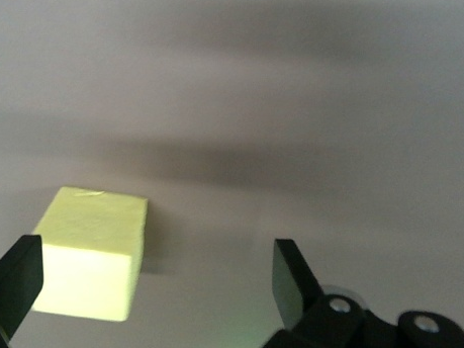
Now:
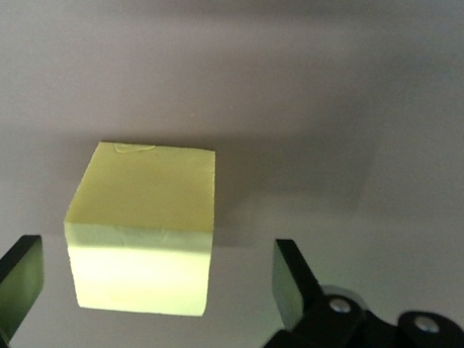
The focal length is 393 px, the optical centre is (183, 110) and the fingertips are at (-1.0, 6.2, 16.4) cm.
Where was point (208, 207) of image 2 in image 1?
[136, 240]
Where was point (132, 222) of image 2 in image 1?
[79, 246]
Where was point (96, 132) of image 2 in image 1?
[61, 177]
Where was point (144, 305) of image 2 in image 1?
[81, 308]
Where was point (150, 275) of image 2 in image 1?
[87, 286]
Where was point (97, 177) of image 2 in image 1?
[57, 212]
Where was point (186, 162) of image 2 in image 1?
[124, 206]
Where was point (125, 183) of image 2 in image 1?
[76, 218]
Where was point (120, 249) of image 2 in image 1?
[67, 265]
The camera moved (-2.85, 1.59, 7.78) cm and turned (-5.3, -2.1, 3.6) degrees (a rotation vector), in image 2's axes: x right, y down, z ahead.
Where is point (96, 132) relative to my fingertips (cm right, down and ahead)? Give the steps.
In image 1: (61, 177)
Lens distortion: small
With the camera's turn undone = (61, 177) rotated by (5.3, 2.1, -3.6) degrees = (81, 146)
Shift in x = 81 - 96 = -15 px
Pixels from centre = 81 - 183 = -102 px
Depth = (focal length * move right - pixels from centre * move ahead) / shift = (393 * (-2.85) - (-102) * 7.78) / (-15) = (-1120.05 - (-793.56)) / (-15) = -326.49 / (-15) = 21.8 cm
Right of the camera = (x - centre x) * depth / focal length = (96 - 183) * 21.8 / 393 = -4.8 cm
Down from the camera = (y - centre y) * depth / focal length = (132 - 110) * 21.8 / 393 = 1.2 cm
Offset = (right, down, depth) - fingertips = (-4.8, 1.2, 21.8) - (-1.0, 6.2, 16.4) = (-3.8, -5.0, 5.4) cm
Between the fingers? no
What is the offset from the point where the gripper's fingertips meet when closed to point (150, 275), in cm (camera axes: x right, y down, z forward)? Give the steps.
In image 1: (87, 286)
Lens distortion: small
With the camera's turn undone = (87, 286) rotated by (5.3, 2.1, -3.6) degrees = (115, 248)
Shift in x = 115 - 150 = -35 px
Pixels from centre = 115 - 183 = -68 px
Depth = (focal length * move right - pixels from centre * move ahead) / shift = (393 * (-2.85) - (-68) * 7.78) / (-35) = (-1120.05 - (-529.04)) / (-35) = -591.01 / (-35) = 16.9 cm
Right of the camera = (x - centre x) * depth / focal length = (150 - 183) * 16.9 / 393 = -1.4 cm
Down from the camera = (y - centre y) * depth / focal length = (275 - 110) * 16.9 / 393 = 7.1 cm
Offset = (right, down, depth) - fingertips = (-1.4, 7.1, 16.9) - (-1.0, 6.2, 16.4) = (-0.4, 0.9, 0.5) cm
Between the fingers? yes
